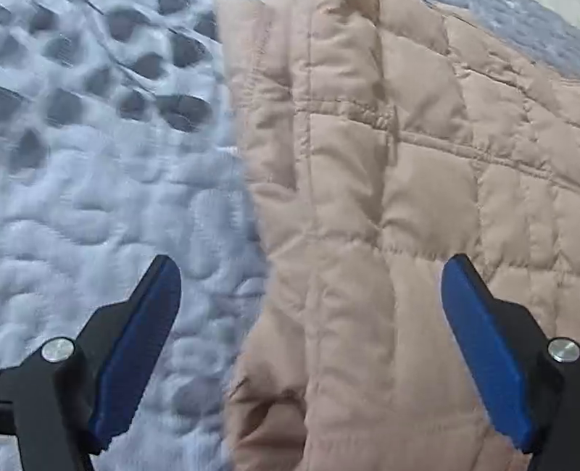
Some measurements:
distance from camera to the tan quilted jacket at (491, 198)	0.20 metres.
closer: point (346, 311) or point (344, 9)	Point (346, 311).
depth of point (231, 372)	0.19 metres.
point (185, 90)/point (17, 253) closer to camera	Point (17, 253).
